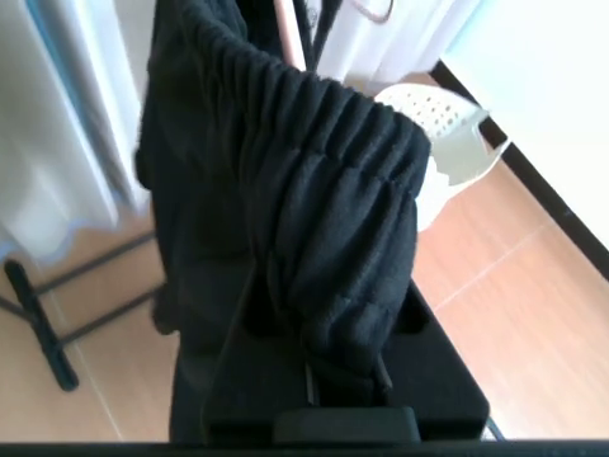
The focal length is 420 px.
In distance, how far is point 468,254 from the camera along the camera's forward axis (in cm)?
151.4

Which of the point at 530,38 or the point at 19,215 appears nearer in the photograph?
the point at 19,215

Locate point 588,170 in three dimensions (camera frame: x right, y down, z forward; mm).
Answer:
(1004, -205, 1509)

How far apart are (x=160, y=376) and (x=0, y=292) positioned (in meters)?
0.501

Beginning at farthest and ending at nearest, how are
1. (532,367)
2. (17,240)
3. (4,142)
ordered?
1. (532,367)
2. (17,240)
3. (4,142)

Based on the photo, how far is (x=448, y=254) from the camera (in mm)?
1493

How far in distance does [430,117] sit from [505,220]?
532mm

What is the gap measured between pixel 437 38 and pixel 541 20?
33.1 centimetres

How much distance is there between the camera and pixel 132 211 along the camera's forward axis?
1.280m

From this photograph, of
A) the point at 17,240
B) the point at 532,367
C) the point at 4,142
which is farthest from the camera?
the point at 532,367

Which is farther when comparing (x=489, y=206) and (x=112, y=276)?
(x=489, y=206)

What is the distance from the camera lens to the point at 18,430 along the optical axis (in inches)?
38.74

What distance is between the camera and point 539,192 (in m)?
1.677

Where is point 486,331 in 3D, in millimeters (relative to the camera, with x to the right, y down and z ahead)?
(600, 344, 1398)

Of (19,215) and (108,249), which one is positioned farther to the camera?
(108,249)

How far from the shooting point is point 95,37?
2.472 feet

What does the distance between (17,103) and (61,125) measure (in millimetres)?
91

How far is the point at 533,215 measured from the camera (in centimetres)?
165.9

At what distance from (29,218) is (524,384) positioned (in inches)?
60.39

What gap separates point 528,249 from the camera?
62.27 inches

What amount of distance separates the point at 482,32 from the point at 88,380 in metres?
1.758

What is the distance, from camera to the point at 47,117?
82.6cm

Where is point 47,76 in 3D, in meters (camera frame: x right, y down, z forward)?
(-0.476, -0.280, 0.743)
